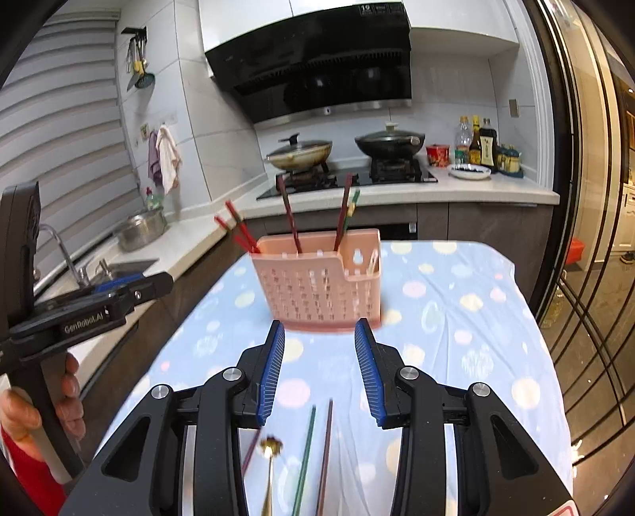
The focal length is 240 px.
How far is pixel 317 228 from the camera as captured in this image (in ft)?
3.082

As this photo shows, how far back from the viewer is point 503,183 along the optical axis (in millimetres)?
746

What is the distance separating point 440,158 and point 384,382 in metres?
1.266

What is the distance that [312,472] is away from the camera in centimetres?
20.4

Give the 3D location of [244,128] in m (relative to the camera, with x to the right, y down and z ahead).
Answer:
(-0.423, -0.787, 1.190)

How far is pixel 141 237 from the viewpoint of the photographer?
2.740 ft

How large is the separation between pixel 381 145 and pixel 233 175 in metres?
0.722

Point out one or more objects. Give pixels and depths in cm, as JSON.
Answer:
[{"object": "green chopstick", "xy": [305, 456], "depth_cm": 22.2}, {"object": "dark red chopstick", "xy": [326, 449], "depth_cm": 22.9}, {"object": "gold spoon", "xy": [270, 452], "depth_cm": 22.9}]

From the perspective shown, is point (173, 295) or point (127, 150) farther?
point (127, 150)

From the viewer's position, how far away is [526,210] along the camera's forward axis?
0.682m

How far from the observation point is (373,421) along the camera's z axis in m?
0.251

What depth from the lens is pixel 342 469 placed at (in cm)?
20.3

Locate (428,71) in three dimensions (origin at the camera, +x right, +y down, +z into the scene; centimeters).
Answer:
(59.2, -105.7, 91.6)

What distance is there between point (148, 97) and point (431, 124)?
1.457 m

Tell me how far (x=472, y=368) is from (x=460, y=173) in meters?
0.834

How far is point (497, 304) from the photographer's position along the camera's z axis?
1.175 ft

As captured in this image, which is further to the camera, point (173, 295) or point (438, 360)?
point (173, 295)

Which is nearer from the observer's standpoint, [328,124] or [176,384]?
[176,384]
